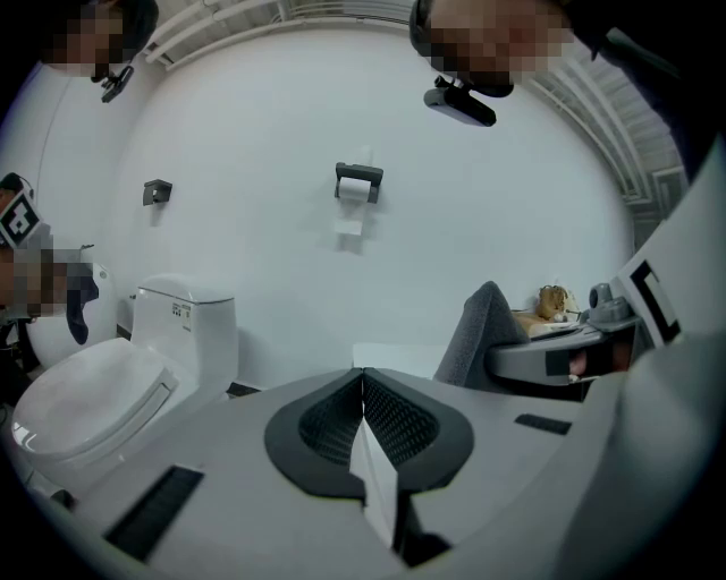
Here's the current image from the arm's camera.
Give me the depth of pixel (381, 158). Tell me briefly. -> The distance from the camera to pixel (381, 158) is 59.6 cm.
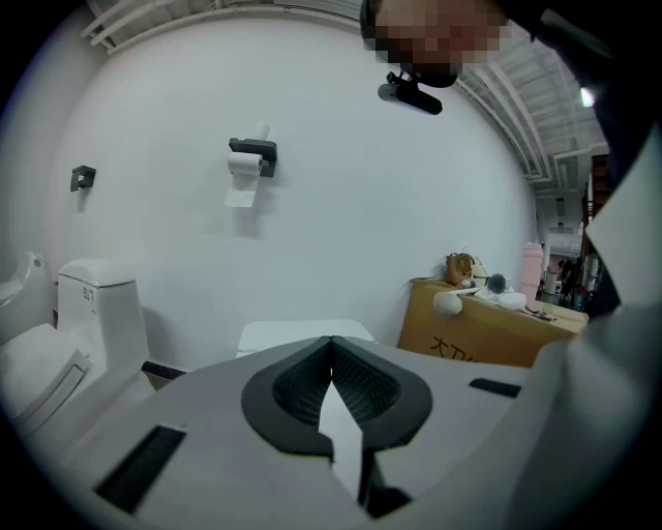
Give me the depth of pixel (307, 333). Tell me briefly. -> The distance from the camera to pixel (307, 333) is 45.0 cm.
